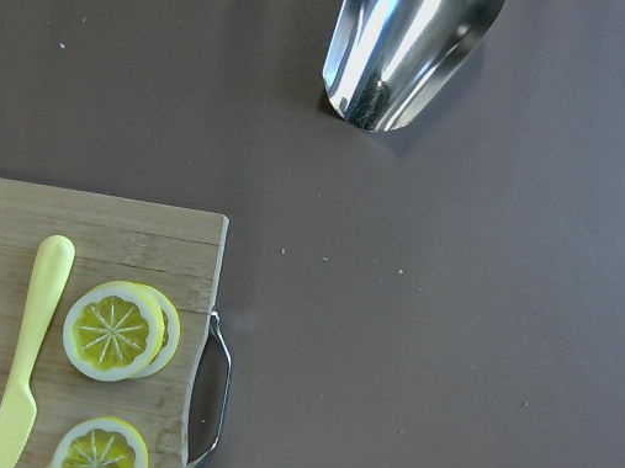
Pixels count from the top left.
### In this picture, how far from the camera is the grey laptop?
The camera can't see the grey laptop from here.

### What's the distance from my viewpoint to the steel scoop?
372mm

